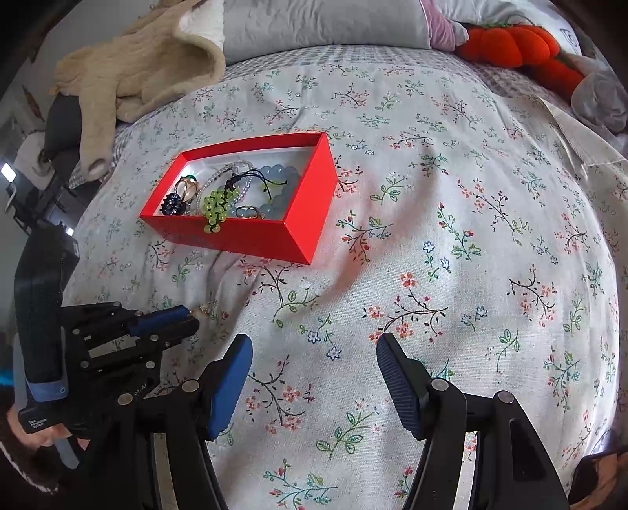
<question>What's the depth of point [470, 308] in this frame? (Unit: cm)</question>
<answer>14.9 centimetres.</answer>
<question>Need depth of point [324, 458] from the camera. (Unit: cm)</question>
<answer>11.9 centimetres.</answer>
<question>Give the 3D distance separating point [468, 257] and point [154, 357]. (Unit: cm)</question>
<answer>24.5 centimetres.</answer>
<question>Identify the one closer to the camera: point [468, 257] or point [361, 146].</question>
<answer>Point [468, 257].</answer>
